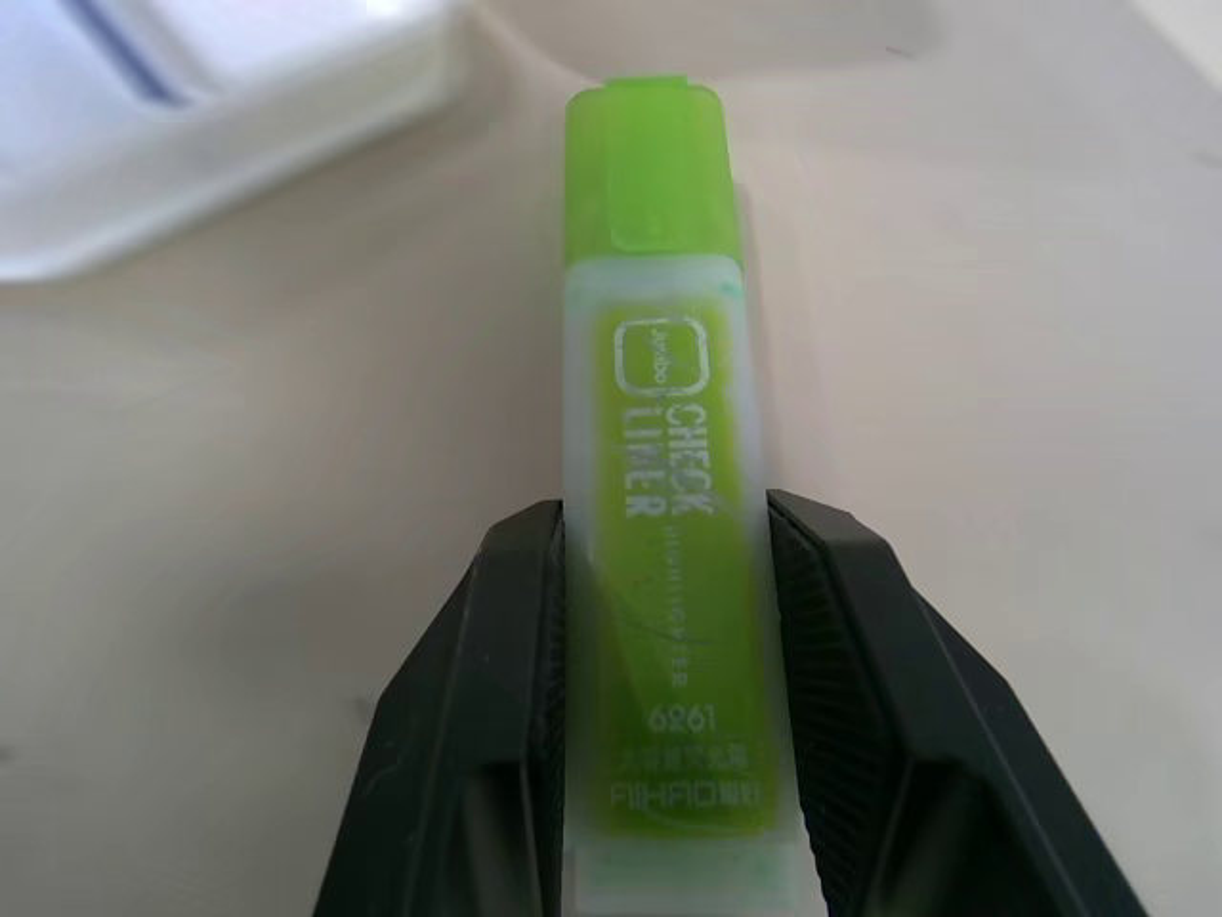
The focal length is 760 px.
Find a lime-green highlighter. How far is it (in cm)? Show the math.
Pixel: (667, 402)
Opposite edges: (566, 497), (764, 497)
Apparent size = 764 - 566 = 198 px
Physical size ~ 2.2 cm
Distance from the camera = focal length * physical size / apparent size = 760 * 2.2 / 198 = 8.4 cm
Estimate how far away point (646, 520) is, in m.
0.083
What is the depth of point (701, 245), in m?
0.096
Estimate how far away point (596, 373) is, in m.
0.090
